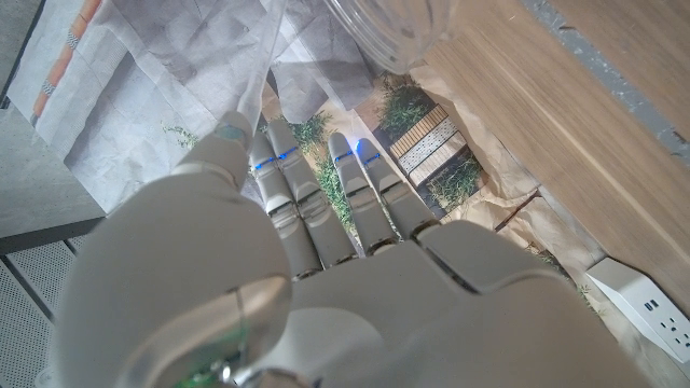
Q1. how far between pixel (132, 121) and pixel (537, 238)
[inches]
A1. 37.4

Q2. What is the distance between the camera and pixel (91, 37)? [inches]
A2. 24.2

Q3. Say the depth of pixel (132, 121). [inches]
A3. 24.4

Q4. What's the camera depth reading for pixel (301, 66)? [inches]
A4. 20.9

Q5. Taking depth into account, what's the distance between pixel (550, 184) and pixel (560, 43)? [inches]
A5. 11.4

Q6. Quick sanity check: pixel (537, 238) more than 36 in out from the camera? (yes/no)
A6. no

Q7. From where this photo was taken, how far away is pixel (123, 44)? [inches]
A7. 23.2

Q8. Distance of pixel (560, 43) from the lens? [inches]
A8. 8.0

